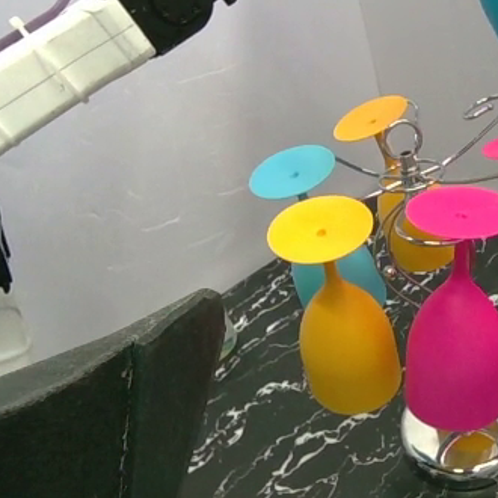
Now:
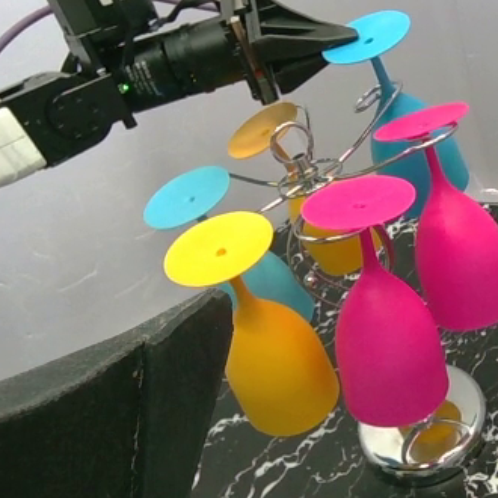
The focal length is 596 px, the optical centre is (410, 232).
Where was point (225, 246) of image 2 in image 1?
[326, 228]
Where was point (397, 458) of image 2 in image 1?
[433, 456]
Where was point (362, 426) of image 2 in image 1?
[409, 419]
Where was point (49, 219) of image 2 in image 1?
[146, 162]
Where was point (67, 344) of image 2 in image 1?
[140, 281]
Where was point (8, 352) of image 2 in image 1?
[88, 278]
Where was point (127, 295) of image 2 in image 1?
[201, 246]
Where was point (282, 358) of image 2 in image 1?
[355, 342]
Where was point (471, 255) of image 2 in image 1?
out of view
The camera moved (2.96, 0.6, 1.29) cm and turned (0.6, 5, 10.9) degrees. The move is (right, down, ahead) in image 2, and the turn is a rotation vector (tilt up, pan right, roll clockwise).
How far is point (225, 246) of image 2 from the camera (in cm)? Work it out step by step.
In image 1: (326, 228)
Lens distortion: small
Without the rotation = (326, 228) rotated by (-0.6, -5, -10.9) degrees = (274, 255)
Shift in x = 274 − 225 = 49 px
Pixels from centre = 274 − 410 = -136 px
Depth = (focal length × move right − pixels from centre × move ahead) ÷ shift = (596 × 2.96 − (-136) × 1.29) ÷ 49 = (1764.16 − (-175.44)) ÷ 49 = 1939.6 ÷ 49 = 39.6 cm
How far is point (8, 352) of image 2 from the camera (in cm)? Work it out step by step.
In image 1: (88, 278)
Lens distortion: too large to triangulate
Estimated depth ≈ 79.1 cm
